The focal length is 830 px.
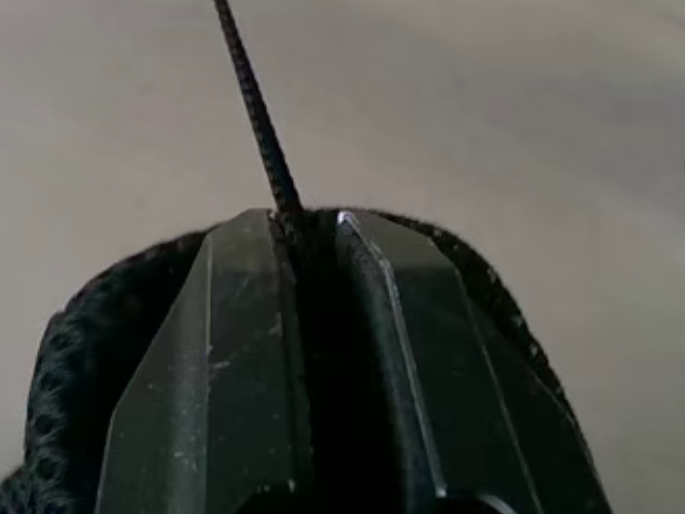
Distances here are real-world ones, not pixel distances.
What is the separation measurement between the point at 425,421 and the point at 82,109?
0.566 ft

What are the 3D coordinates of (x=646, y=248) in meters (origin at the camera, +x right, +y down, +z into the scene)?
(0.085, -0.003, 0.247)

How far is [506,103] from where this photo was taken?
0.262 m

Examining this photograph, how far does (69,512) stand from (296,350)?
1.15 inches

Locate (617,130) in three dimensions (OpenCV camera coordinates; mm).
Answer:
(86, -41, 272)

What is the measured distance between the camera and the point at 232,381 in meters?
0.062

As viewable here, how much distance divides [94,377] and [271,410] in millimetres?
35

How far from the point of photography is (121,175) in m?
0.201

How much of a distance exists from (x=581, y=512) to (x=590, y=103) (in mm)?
233

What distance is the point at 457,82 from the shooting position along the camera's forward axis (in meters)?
0.260

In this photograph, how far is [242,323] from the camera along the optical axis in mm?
67

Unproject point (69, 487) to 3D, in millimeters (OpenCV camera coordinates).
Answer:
(-26, 22, 78)

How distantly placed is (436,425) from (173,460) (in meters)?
0.019

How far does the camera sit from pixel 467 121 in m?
0.251

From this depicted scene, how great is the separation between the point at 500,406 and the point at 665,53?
27.3cm

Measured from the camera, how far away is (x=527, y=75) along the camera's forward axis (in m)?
0.273

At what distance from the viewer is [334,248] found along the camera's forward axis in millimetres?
87

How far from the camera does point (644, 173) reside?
0.868 feet
